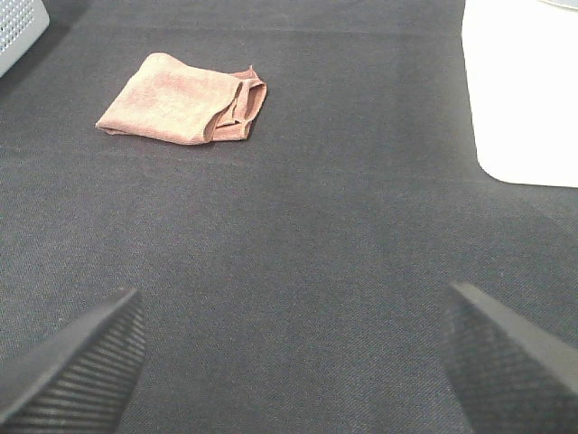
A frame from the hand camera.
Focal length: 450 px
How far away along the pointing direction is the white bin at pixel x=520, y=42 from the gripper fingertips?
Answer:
11 in
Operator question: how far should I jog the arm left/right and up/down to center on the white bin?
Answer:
right: 8 in; up: 2 in
